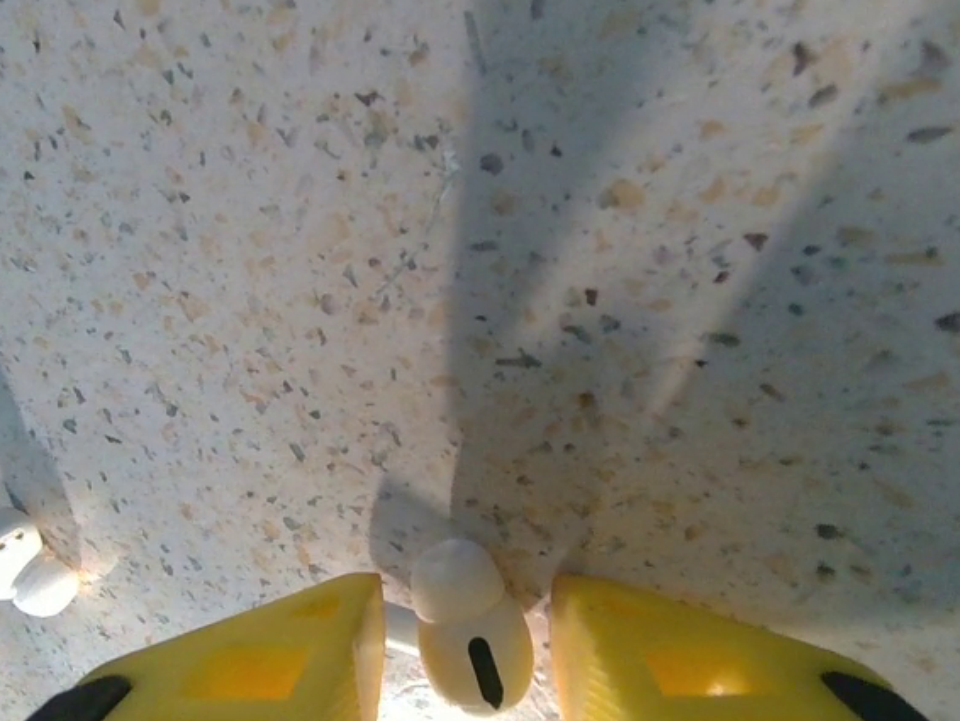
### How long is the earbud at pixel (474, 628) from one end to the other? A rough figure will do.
22 mm, roughly.

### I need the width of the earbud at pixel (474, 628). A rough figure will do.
14 mm or so.

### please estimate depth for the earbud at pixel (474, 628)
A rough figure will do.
Roughly 86 mm.

